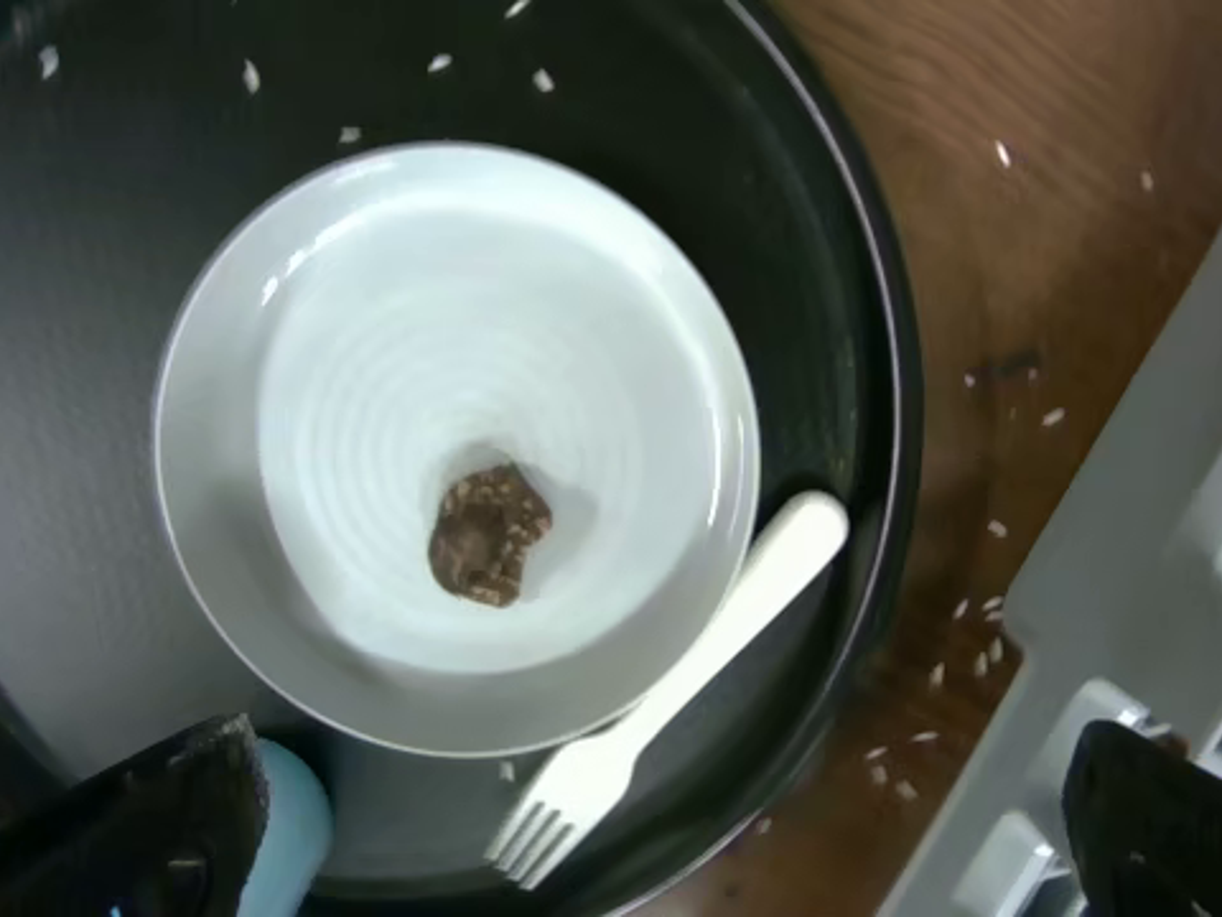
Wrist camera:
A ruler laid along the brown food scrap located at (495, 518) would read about 4.3 centimeters.
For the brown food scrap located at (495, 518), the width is 2.9 centimeters.
